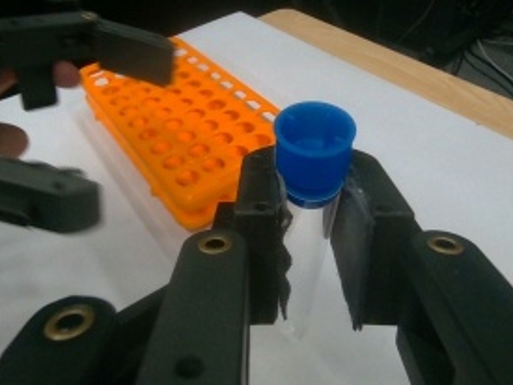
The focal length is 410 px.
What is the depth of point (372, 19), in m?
1.570
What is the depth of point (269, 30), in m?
0.586
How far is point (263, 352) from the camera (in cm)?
25.3
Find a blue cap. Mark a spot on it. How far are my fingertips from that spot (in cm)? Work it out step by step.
Where the fingertips would meet: at (298, 184), depth ≈ 11.2 cm
Blue cap: at (314, 126), depth ≈ 7.5 cm
Ahead = object depth − fingertip depth = 7.5 − 11.2 = -3.7 cm
Right of the fingertips ≈ 0.0 cm
Down from the fingertips ≈ -1.3 cm
Straight-line distance = √(ahead² + right² + down²) = √((-3.7)² + 0.0² + (-1.3)²) = 3.9 cm
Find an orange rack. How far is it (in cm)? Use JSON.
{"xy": [185, 128], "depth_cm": 34.8}
